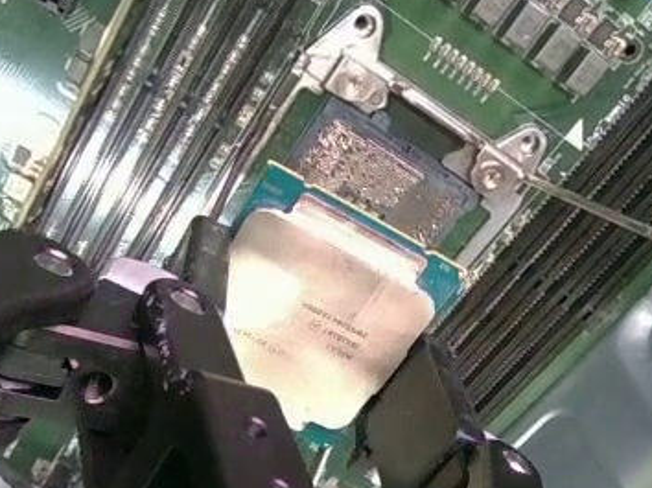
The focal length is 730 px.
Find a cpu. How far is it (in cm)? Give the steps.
Position in the image: (323, 326)
Edges: (229, 261), (400, 360)
Size in pixels = √((400 - 229)² + (360 - 261)²) = 198 px
Real size ≈ 4.1 cm
Depth = focal length × real size / size in pixels = 730 × 4.1 / 198 = 15.1 cm
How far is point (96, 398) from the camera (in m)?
0.107
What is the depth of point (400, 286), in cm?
14.2
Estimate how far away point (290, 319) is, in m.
0.146
